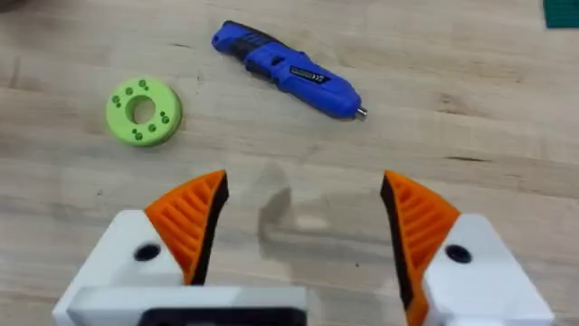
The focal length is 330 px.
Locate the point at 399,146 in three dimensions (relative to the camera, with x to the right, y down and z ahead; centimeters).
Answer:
(13.7, -1.6, 43.0)

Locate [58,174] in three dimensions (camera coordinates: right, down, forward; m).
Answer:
(-0.302, 0.021, 0.425)

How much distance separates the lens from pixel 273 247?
411mm

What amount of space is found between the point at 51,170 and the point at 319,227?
353 millimetres

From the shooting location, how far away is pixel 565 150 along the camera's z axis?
1.403ft

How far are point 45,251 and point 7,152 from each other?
0.458 feet

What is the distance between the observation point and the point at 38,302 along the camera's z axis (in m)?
0.402

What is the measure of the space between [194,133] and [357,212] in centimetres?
23.4

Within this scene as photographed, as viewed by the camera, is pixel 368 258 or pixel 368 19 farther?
pixel 368 19

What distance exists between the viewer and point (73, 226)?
0.415 m

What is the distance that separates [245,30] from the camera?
16.39 inches

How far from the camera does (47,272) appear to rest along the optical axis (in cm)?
40.7

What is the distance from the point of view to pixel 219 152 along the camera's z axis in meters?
0.429

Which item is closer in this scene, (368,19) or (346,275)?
(346,275)

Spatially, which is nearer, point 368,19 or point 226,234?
point 226,234

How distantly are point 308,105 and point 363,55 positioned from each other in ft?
0.337

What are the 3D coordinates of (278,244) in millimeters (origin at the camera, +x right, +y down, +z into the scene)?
(-19, 107, 412)

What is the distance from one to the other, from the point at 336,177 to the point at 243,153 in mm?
124

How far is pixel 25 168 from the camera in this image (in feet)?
1.397

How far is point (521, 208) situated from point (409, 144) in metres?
0.160

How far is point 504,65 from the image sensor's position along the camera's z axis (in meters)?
0.445
